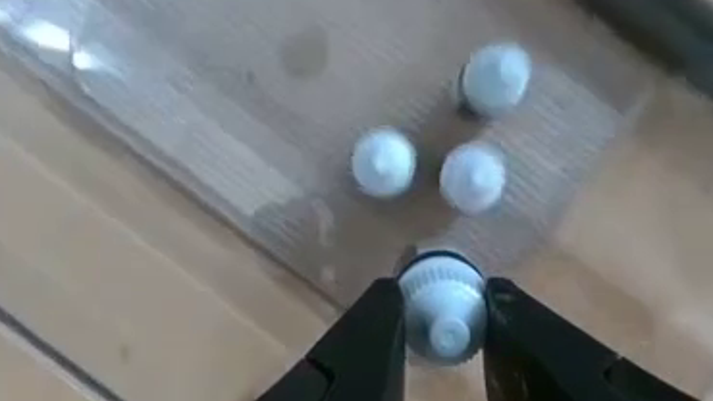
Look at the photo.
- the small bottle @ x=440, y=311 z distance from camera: 10 cm
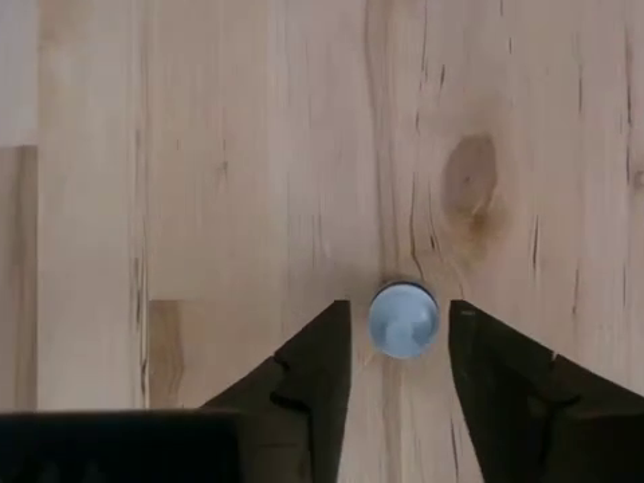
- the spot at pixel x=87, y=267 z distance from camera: 16 cm
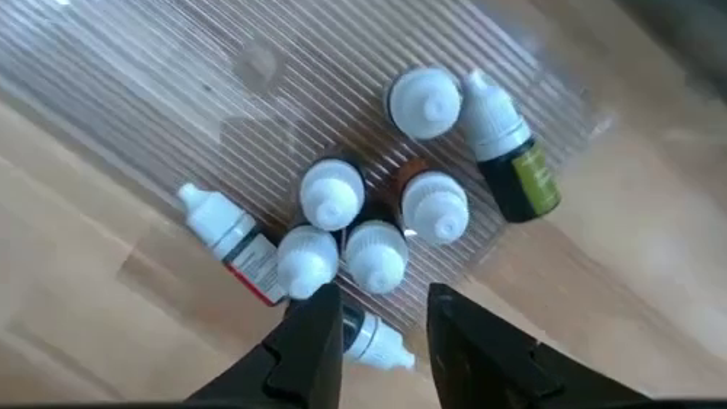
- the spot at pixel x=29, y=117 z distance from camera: 16 cm
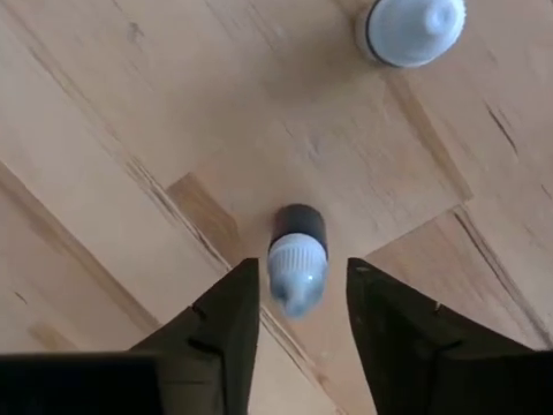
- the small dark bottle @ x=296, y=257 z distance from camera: 10 cm
